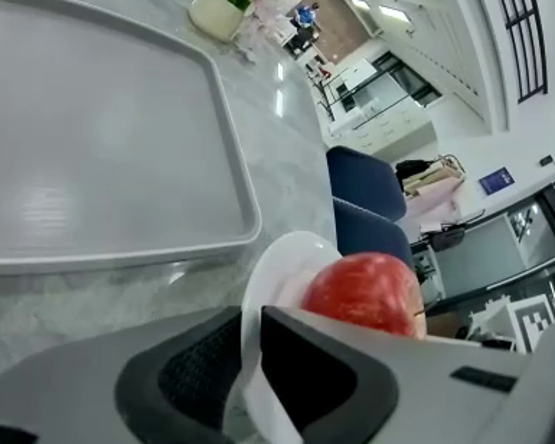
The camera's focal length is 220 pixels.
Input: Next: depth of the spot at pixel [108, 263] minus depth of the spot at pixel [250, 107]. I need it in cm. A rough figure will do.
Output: -23 centimetres
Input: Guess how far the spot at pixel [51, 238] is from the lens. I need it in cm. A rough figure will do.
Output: 8 centimetres
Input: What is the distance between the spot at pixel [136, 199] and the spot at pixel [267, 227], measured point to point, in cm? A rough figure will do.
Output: 15 centimetres
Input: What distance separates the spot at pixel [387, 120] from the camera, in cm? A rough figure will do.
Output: 373 centimetres
